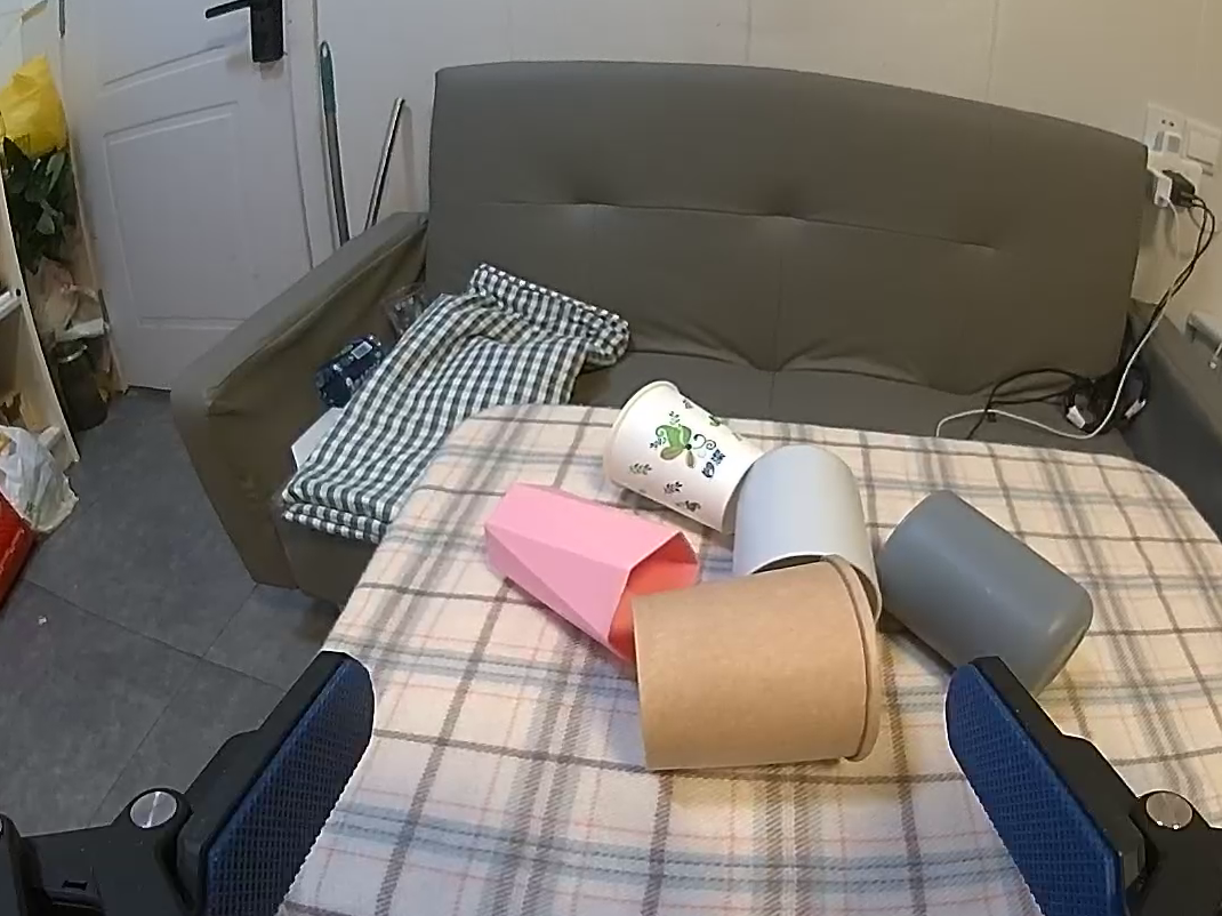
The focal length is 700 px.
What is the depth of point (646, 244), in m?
1.03
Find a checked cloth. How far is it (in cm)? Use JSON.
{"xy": [501, 857], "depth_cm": 23.9}
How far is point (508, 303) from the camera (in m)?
1.04
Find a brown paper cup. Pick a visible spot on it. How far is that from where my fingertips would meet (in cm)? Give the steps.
Where the fingertips would meet: at (656, 643), depth ≈ 13.1 cm
Brown paper cup: at (755, 671), depth ≈ 24.3 cm
Ahead = object depth − fingertip depth = 24.3 − 13.1 = 11.2 cm
Right of the fingertips ≈ 3.5 cm
Down from the fingertips ≈ 4.1 cm
Distance = √(ahead² + right² + down²) = √(11.2² + 3.5² + 4.1²) = 12.4 cm
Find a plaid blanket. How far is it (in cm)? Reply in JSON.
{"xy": [501, 342], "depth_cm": 94.9}
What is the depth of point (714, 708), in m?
0.24
